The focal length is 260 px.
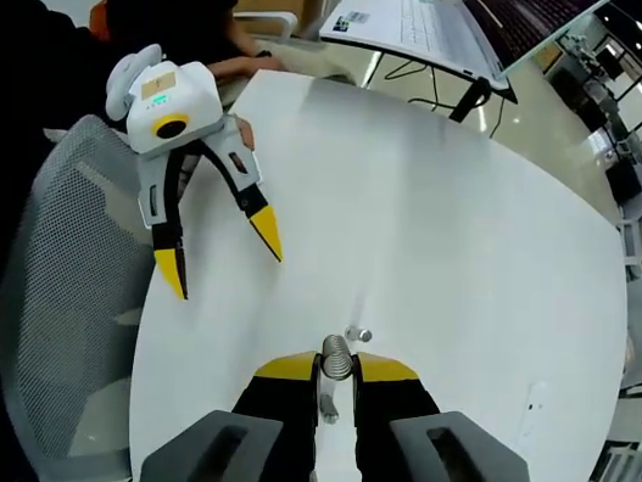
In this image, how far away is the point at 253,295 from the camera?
27.2 centimetres

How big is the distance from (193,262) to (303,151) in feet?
0.667

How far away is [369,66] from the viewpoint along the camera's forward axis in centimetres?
157.2

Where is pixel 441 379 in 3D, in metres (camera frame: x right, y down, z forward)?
(0.147, 0.171, 0.259)

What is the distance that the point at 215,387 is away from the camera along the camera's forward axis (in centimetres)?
23.4

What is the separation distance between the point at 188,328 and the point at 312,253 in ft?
0.552

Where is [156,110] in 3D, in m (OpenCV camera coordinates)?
(-0.104, -0.082, 0.122)

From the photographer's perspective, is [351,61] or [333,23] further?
[351,61]

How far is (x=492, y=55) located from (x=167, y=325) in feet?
1.812

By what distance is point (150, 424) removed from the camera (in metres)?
0.202

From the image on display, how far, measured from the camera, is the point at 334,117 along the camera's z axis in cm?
36.4

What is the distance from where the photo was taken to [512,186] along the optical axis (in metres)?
0.370

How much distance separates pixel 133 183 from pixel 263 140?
0.610 ft

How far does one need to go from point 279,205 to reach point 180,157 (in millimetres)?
139

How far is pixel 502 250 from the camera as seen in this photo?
12.82 inches

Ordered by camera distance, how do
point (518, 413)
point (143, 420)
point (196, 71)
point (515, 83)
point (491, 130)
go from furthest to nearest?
point (515, 83) → point (491, 130) → point (518, 413) → point (143, 420) → point (196, 71)

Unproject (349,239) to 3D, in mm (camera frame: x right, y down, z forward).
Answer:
(33, -2, 304)

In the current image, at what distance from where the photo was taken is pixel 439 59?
0.242 meters

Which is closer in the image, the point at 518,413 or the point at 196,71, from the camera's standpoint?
the point at 196,71

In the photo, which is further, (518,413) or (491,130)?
(491,130)

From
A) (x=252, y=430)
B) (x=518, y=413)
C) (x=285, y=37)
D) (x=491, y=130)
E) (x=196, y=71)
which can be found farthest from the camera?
(x=491, y=130)

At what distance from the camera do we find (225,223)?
29.4cm

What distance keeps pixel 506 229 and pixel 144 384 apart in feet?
1.833
